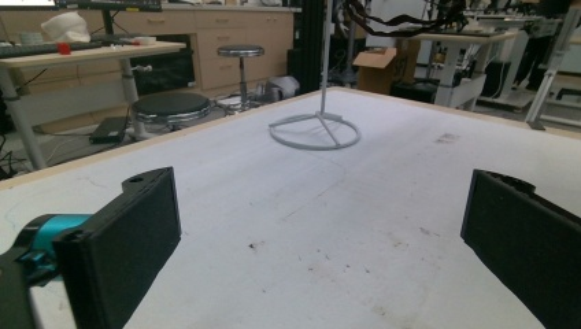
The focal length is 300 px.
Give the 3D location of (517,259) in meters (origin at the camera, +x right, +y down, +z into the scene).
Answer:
(0.049, 0.020, 0.063)

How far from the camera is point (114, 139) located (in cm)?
200.4

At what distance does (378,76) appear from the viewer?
214.8 centimetres

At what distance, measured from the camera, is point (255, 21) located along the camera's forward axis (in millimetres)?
3003

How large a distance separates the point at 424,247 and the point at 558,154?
31.6 centimetres

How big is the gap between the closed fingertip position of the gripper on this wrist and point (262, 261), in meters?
0.129

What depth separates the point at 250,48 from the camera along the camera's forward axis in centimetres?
196.6

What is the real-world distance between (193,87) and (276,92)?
912 millimetres

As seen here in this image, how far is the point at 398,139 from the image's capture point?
438 mm

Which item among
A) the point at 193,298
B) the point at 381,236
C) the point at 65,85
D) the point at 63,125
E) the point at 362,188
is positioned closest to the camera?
the point at 193,298

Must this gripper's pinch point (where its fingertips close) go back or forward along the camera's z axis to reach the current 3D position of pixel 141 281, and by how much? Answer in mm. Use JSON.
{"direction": "back", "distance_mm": 46}

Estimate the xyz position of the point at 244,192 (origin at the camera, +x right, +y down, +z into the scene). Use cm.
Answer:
(-4.7, 2.9, 30.4)

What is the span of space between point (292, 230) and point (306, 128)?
24.6cm

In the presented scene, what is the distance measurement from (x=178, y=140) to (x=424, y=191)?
0.321 m

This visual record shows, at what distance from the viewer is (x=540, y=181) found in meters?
0.334

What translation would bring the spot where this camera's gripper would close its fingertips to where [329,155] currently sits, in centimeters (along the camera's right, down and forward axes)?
(4.0, -1.9, 27.0)

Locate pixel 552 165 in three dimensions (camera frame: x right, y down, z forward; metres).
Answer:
(0.331, 0.001, 0.372)

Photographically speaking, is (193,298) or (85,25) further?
(85,25)

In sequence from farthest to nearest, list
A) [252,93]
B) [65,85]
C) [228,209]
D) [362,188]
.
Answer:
[252,93], [65,85], [362,188], [228,209]

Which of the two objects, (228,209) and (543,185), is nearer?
(228,209)

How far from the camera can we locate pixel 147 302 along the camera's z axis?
0.188 metres

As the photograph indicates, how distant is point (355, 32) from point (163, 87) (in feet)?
6.940

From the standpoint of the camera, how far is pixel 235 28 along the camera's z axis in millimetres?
2861

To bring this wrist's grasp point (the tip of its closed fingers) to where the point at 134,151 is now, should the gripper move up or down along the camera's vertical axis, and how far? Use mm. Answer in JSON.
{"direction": "up", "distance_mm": 24}

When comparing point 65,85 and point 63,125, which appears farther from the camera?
point 63,125

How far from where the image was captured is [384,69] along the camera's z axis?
6.922ft

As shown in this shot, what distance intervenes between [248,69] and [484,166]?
3.028 metres
